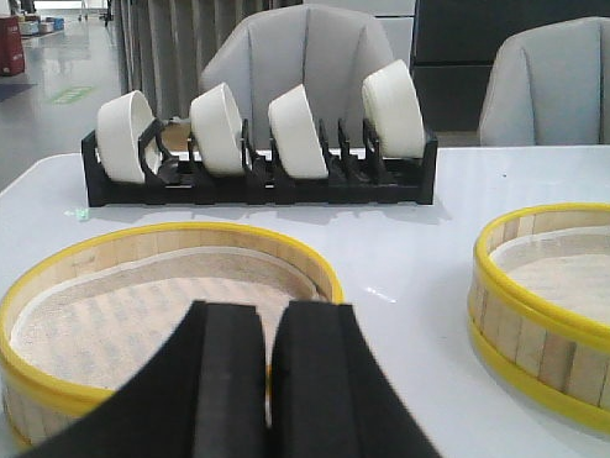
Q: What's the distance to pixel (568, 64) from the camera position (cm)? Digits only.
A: 107.5
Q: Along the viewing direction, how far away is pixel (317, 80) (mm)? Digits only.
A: 1526
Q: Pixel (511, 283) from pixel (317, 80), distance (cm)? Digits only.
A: 120.4
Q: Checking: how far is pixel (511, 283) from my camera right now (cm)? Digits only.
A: 39.9
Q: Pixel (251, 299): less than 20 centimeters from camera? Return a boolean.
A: false
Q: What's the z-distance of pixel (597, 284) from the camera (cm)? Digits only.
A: 47.8
